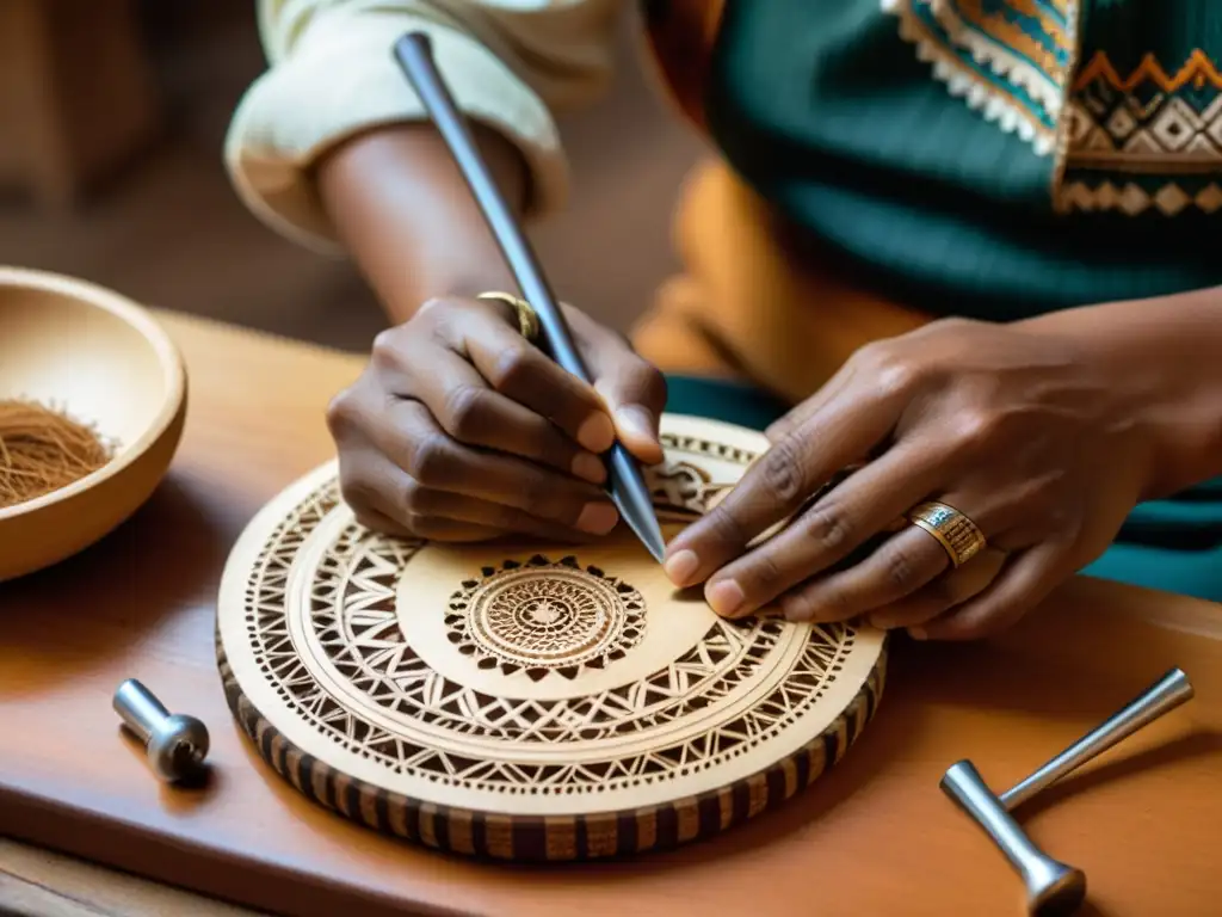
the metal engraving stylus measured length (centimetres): 19.9
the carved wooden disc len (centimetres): 19.3
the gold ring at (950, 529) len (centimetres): 2.3
